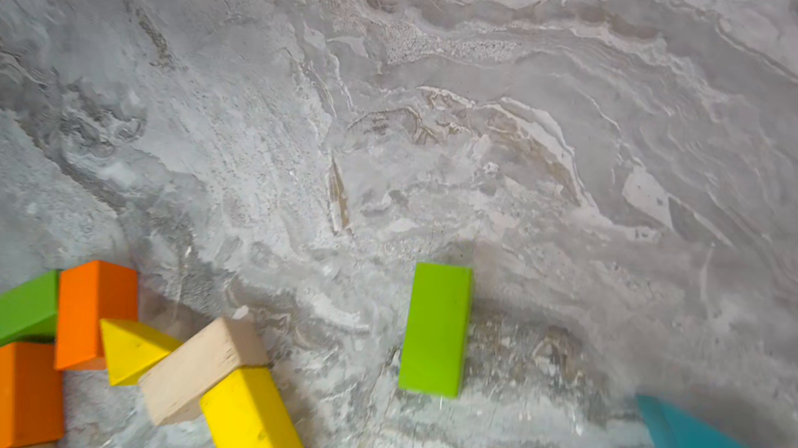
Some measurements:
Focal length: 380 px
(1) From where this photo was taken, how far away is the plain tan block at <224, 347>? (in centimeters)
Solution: About 21 cm
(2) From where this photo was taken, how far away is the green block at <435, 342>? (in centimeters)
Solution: About 19 cm
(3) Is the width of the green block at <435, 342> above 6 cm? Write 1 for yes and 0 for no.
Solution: 0
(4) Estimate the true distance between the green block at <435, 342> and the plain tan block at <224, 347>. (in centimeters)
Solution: About 12 cm
